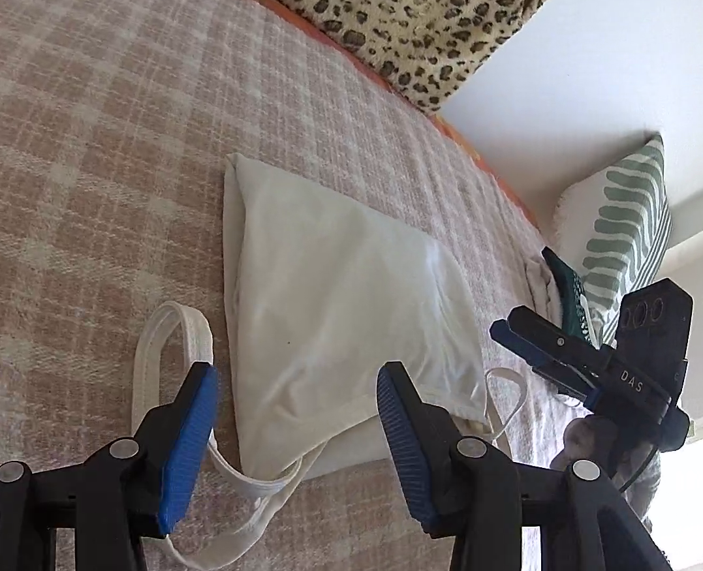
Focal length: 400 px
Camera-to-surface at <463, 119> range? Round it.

The camera is 68 cm from the surface at <463, 119>.

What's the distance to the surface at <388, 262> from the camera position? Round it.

Approximately 24 cm.

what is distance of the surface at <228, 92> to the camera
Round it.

I'd estimate 23 cm.

